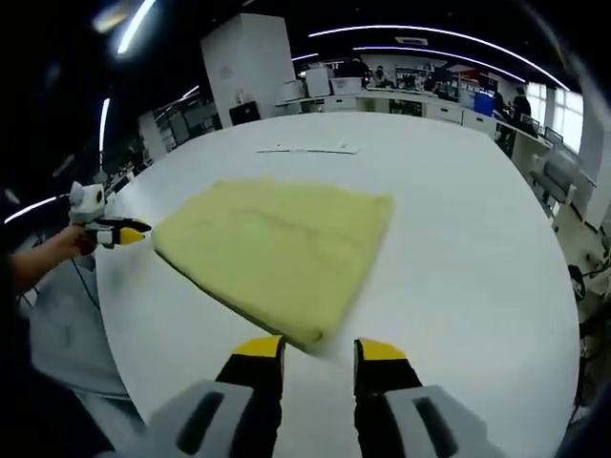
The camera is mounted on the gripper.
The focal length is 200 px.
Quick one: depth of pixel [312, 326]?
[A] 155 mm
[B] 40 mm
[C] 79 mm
A
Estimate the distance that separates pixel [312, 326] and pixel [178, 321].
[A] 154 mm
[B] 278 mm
A
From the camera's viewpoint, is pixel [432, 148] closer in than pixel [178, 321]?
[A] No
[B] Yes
A
